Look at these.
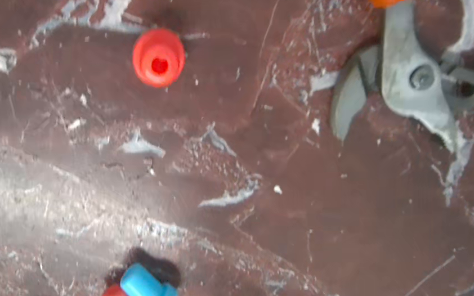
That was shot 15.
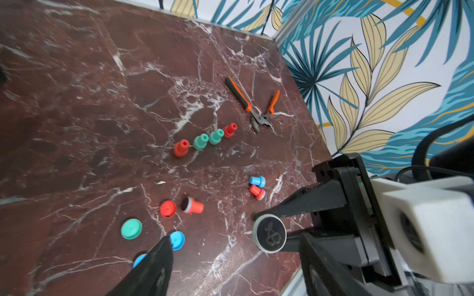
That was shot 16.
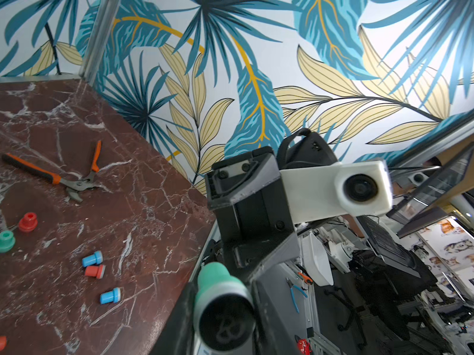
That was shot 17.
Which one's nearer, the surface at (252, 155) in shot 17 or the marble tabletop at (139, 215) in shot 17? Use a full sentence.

Of the surface at (252, 155) in shot 17 and the marble tabletop at (139, 215) in shot 17, the shallower in depth is the surface at (252, 155) in shot 17.

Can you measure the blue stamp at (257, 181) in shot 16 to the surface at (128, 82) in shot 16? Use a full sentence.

A string stretched from the blue stamp at (257, 181) in shot 16 to the surface at (128, 82) in shot 16 would measure 13.5 inches.

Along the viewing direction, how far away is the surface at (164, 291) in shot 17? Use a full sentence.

The distance between the lens and the surface at (164, 291) in shot 17 is 19.3 inches.

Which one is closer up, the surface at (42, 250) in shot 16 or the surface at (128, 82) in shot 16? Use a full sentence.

Between the surface at (42, 250) in shot 16 and the surface at (128, 82) in shot 16, the one closer to the camera is the surface at (42, 250) in shot 16.

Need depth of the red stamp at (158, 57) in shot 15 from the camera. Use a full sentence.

As far as I can tell, the red stamp at (158, 57) in shot 15 is 6.6 inches from the camera.

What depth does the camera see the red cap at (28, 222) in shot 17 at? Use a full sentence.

The image puts the red cap at (28, 222) in shot 17 at a depth of 13.8 inches.

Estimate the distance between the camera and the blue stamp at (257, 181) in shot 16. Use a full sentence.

From where the picture was taken, the blue stamp at (257, 181) in shot 16 is about 15.9 inches away.

